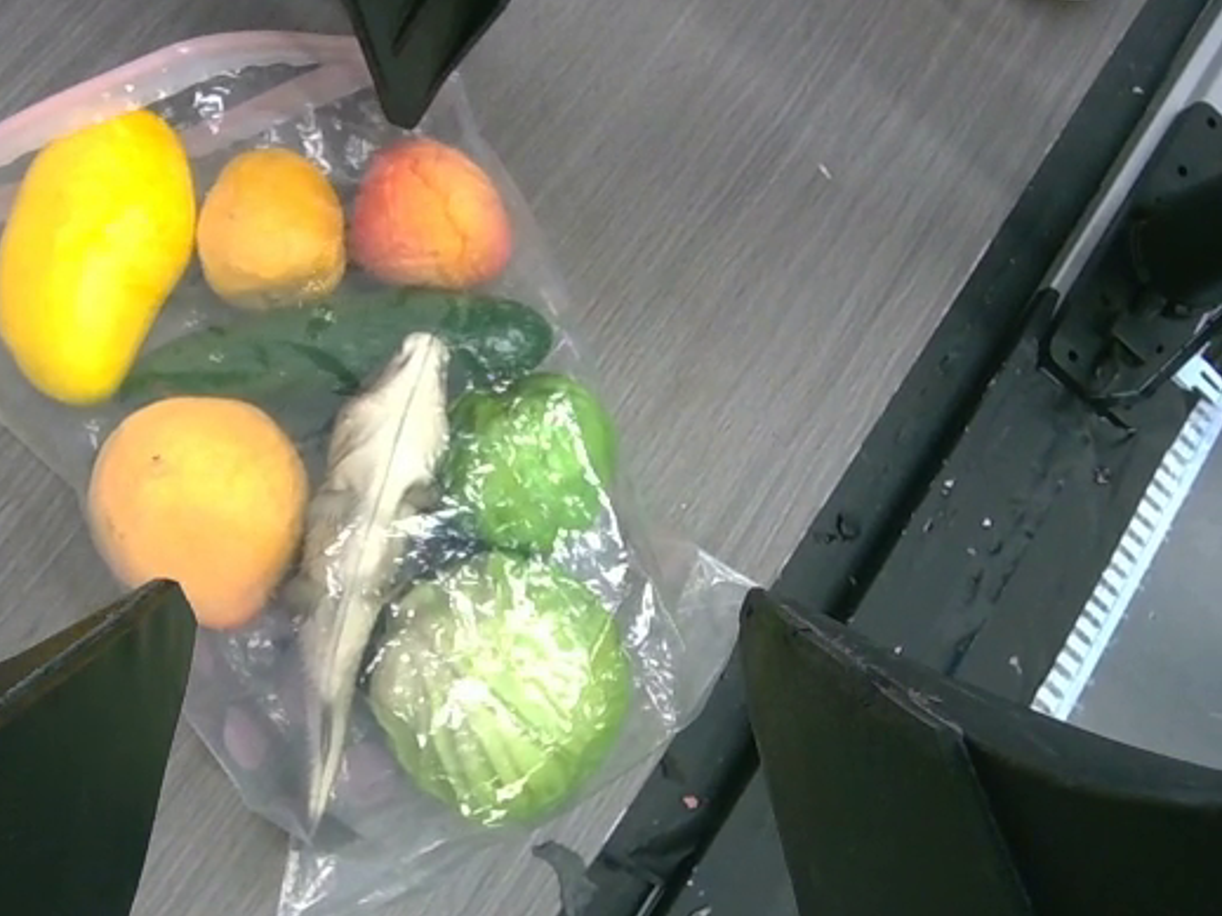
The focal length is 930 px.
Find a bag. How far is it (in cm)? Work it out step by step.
Location: (255, 309)
Edges: (107, 73), (545, 818)
Span in pixels = sqrt((545 - 107)**2 + (818 - 73)**2) = 864 px
True span ~ 32.5 cm
Distance = focal length * true span / span in pixels = 930 * 32.5 / 864 = 35.0 cm
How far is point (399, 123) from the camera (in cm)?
37.1
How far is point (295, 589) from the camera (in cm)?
33.4
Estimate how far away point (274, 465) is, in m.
0.330
